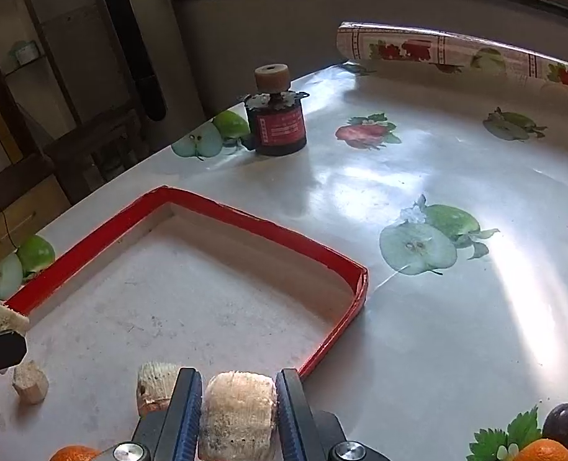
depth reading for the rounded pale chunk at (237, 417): 0.098 m
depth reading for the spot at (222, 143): 0.421 m
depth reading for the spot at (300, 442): 0.081 m
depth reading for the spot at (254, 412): 0.099 m
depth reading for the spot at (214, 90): 2.082 m
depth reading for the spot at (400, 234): 0.286 m
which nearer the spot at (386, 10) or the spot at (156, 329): the spot at (156, 329)
